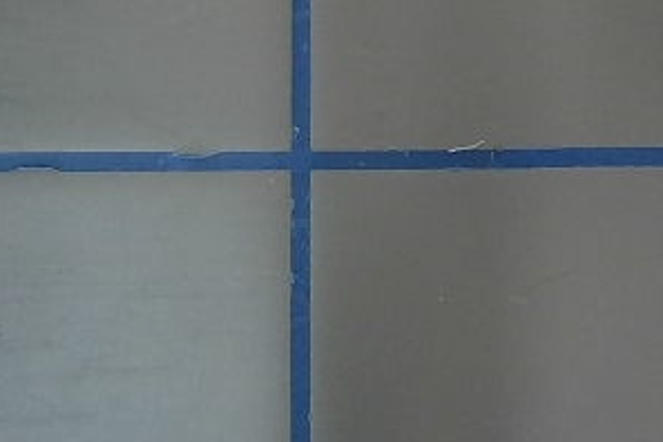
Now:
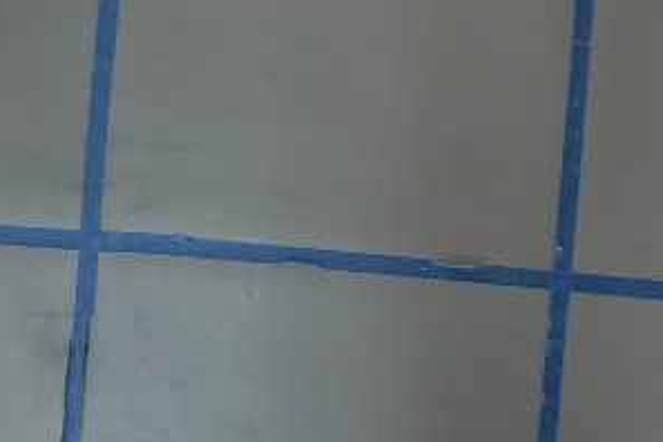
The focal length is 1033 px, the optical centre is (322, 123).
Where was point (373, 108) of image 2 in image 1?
[96, 5]
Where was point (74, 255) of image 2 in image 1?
out of view
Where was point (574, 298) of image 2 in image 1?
[315, 176]
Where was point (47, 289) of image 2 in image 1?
out of view
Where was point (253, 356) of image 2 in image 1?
out of view
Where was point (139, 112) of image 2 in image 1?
out of view
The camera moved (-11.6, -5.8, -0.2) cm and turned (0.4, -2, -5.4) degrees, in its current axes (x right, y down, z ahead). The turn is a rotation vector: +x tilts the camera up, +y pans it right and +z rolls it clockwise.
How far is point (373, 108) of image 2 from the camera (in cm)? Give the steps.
In image 1: (96, 5)
Lens distortion: small
With the camera's turn undone = (96, 5) rotated by (-0.4, 2, 5.4) degrees = (145, -6)
Shift in x = 145 - 373 = -228 px
Pixels from centre = 145 - 322 = -177 px
Depth = (focal length * move right - pixels from centre * move ahead) / shift = (1033 * (-11.6) - (-177) * (-0.2)) / (-228) = (-11982.8 - 35.4) / (-228) = -12018.2 / (-228) = 52.7 cm
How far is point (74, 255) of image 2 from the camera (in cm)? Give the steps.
In image 1: out of view, so can't triangulate
Estimated depth: about 52.5 cm
